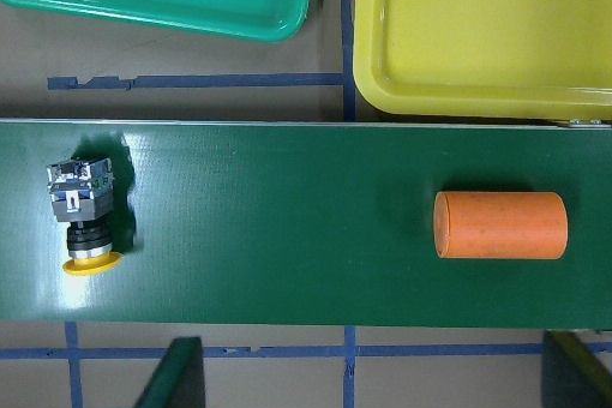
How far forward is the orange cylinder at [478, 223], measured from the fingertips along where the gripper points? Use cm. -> 21.2
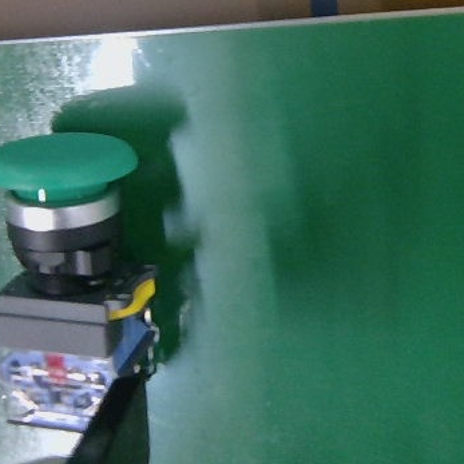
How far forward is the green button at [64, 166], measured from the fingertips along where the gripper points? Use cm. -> 0.6
